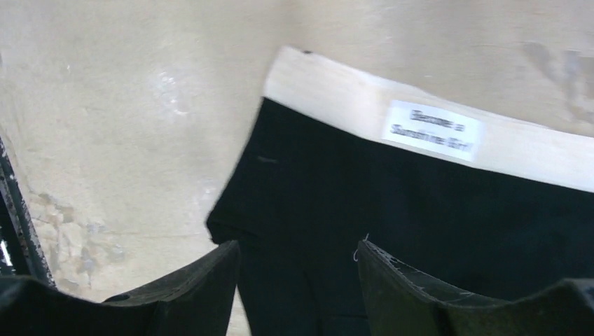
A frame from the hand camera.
In reality, the waistband label is 3 cm wide.
Judging from the image, the waistband label is about 7 cm long.
The range from the camera to the black fabric at (492, 230) is 21 cm.
